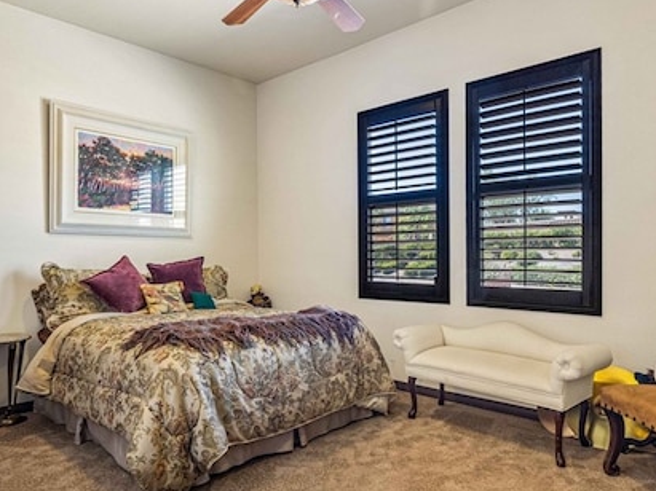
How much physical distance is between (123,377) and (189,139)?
9.43 ft

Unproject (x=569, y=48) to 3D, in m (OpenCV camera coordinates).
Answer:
(1.58, -1.28, 3.21)

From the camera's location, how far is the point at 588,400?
273 cm

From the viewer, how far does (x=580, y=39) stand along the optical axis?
125 inches

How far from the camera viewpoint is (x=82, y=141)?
159 inches

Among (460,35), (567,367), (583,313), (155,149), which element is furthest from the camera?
(155,149)

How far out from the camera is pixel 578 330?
10.1 feet

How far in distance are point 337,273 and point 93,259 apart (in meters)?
2.12

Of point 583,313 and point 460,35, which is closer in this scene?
point 583,313

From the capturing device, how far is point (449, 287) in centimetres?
373

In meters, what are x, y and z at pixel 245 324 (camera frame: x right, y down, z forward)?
(-0.48, 0.47, 2.79)

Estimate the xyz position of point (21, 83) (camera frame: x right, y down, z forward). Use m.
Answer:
(-2.30, -1.20, 3.79)

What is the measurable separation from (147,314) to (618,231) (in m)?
3.21

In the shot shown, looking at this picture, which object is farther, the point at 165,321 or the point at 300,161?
the point at 300,161

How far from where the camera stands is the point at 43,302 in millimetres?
3638

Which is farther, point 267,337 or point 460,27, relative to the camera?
point 460,27

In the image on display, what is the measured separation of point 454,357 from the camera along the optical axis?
307 cm

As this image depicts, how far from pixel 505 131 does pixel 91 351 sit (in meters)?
3.08

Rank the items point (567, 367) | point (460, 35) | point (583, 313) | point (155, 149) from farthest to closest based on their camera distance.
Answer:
point (155, 149), point (460, 35), point (583, 313), point (567, 367)

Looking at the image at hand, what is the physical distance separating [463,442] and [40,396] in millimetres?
2876

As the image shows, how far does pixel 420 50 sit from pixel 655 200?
2.13 m

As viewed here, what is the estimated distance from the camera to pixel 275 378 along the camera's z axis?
2.66m

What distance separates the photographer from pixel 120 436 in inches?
97.7
